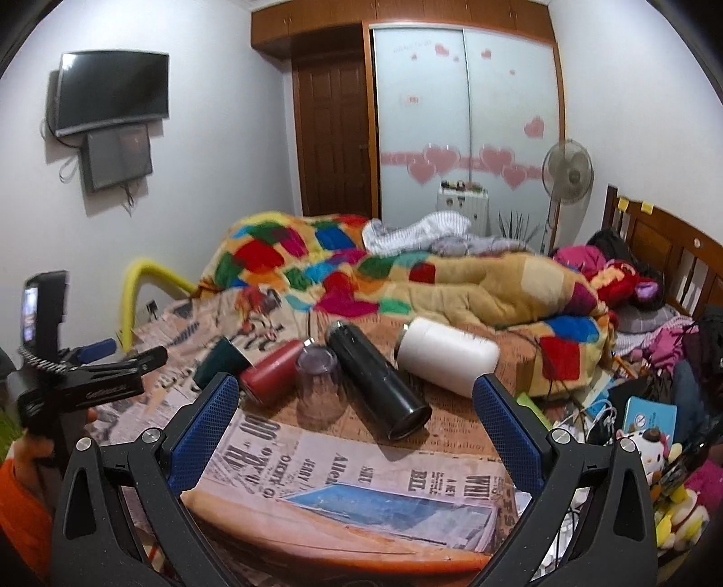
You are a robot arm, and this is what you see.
Is the surface at (291, 172) further back in the scene than the surface at (427, 132)? Answer: Yep
Identify the one closer to the camera: the surface at (312, 141) or the surface at (460, 96). Answer: Between the surface at (312, 141) and the surface at (460, 96), the one that comes first in depth is the surface at (460, 96).
what is distance of the surface at (168, 240) to the camera Answer: The depth of the surface at (168, 240) is 135 cm.
Pick the farther one: the surface at (213, 99) or the surface at (204, 431). Answer: Out of the surface at (213, 99) and the surface at (204, 431), the one further from the camera is the surface at (213, 99).
Estimate the real-world distance between the surface at (213, 99) and the surface at (460, 96). Answer: The distance from the surface at (213, 99) to the surface at (460, 96) is 179 cm.
distance from the surface at (291, 172) to the surface at (168, 240)? Answer: From the surface at (291, 172) to the surface at (168, 240) it is 179 cm.
